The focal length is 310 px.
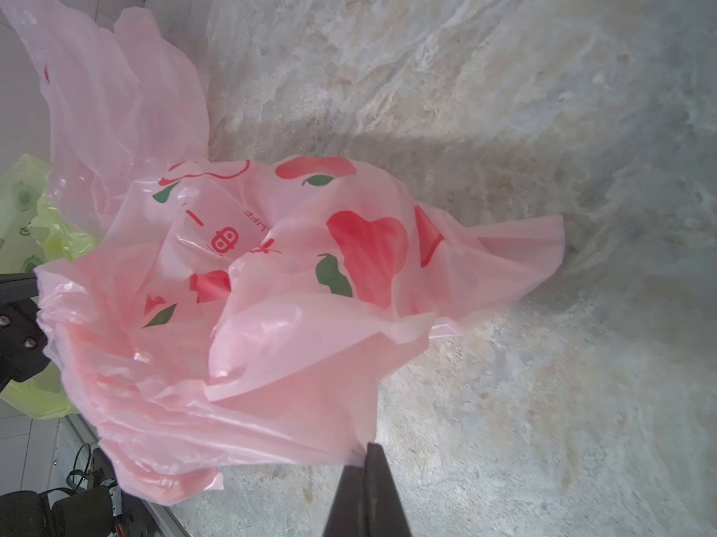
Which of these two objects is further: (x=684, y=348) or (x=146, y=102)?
(x=146, y=102)

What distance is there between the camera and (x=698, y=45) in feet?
0.492

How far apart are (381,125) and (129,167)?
242mm

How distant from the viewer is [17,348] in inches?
9.57

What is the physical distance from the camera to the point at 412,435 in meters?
0.210

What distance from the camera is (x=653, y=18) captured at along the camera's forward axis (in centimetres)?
16.1

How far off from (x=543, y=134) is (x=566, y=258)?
0.237 feet

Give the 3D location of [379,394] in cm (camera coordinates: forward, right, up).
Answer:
(22.7, 1.6, -8.9)

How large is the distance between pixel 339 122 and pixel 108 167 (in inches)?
8.67

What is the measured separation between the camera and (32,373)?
24.9cm

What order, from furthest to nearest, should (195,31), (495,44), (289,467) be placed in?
(195,31), (289,467), (495,44)

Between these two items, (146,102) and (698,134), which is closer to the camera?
(698,134)

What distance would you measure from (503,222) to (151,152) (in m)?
0.337

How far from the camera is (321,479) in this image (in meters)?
0.249

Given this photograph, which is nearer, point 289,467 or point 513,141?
point 513,141

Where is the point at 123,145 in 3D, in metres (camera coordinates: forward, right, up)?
(0.300, -0.222, 0.109)

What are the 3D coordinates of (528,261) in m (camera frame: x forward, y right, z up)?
(0.173, 0.098, 0.003)

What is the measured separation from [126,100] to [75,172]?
0.081 m

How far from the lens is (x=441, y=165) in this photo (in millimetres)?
220

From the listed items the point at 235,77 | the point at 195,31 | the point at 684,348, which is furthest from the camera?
the point at 195,31

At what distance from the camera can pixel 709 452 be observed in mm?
131

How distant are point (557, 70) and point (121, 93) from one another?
37.8 cm

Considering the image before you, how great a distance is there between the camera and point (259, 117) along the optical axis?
0.352 metres
